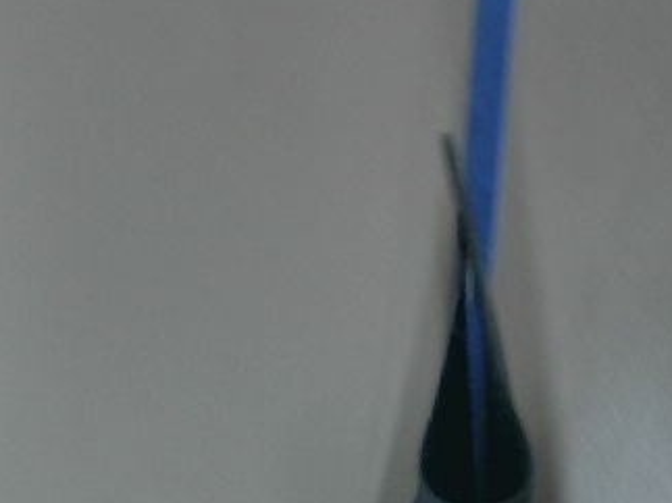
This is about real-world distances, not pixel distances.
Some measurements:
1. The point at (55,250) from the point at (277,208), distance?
0.073 m
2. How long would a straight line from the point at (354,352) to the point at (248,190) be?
0.055 m
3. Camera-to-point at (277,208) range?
0.270 m
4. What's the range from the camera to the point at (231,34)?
0.257 m
